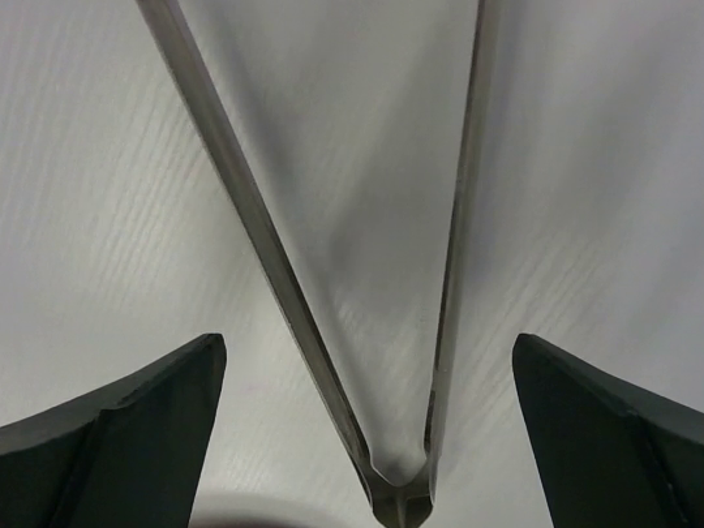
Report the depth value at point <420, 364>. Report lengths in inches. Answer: 7.2 in, roughly.
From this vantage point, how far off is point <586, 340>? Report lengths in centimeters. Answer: Approximately 17.3 cm.
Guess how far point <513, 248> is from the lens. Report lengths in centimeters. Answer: About 16.5 cm from the camera.
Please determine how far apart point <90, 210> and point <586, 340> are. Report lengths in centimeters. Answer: My estimate is 17.4 cm.
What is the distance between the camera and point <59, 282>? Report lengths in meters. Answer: Depth: 0.183 m.
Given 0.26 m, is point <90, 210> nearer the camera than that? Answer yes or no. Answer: Yes.
